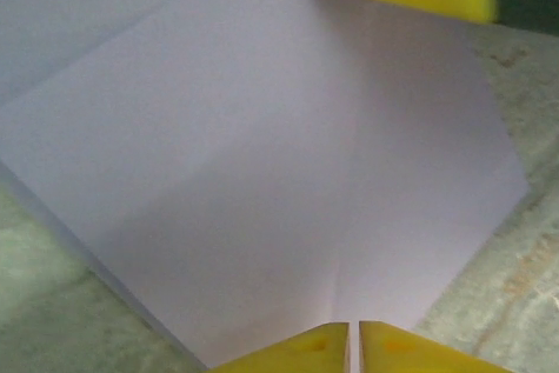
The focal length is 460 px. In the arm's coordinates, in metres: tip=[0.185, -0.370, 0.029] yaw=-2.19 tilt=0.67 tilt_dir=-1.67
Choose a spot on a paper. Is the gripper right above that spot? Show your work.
Paper: at (281, 158)
Spot straight below the gripper: (314, 320)
Offset right in the picture ≈ -0.008 m
Offset up in the picture ≈ 0.037 m
Picture right, in the arm's axes = (cos(yaw), sin(yaw)) = (cos(-2.19), sin(-2.19)) = (-0.580, -0.814)
Picture up, in the arm's axes = (-sin(yaw), cos(yaw)) = (0.814, -0.580)
Move = offset right × picture right + offset up × picture up = -0.008 × (-0.580, -0.814) + 0.037 × (0.814, -0.580) = (0.035, -0.015) m
Target = tip + move = (0.185, -0.370) + (0.035, -0.015) = (0.220, -0.385) m
Length of the move = √(0.035² + (-0.015)²) = 0.038 m
Lined up (within 0.02 m)? 0.038 ≥ 0.02, so no
